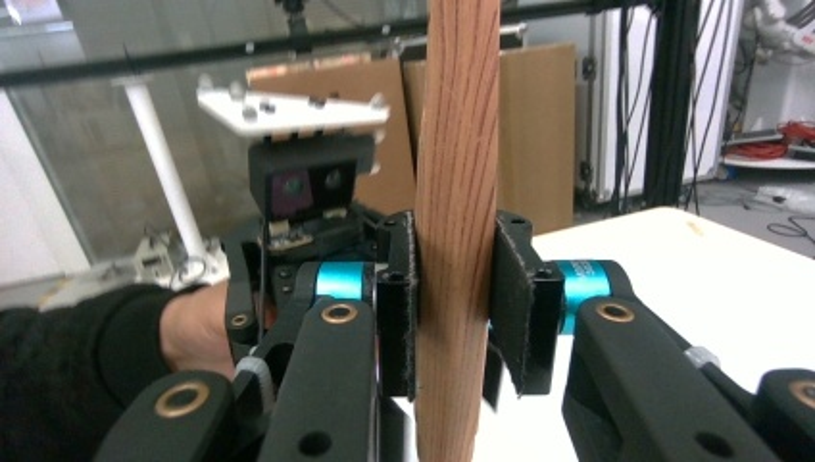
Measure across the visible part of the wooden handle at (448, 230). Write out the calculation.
Actual size: about 1.6 cm
Opposite edges: (417, 229), (492, 232)
Size in the image = sqrt((492 - 417)^2 + (232 - 229)^2) = 75 px
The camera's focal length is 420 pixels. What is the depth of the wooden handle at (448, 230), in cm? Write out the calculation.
Depth = focal length * actual size / size in the image = 420 * 1.6 / 75 = 9.0 cm
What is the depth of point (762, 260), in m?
0.499
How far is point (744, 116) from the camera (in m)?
2.576
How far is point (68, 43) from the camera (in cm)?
223.2
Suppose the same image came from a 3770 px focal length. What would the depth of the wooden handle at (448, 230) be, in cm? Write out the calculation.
Depth = focal length * actual size / size in the image = 3770 * 1.6 / 75 = 80.4 cm
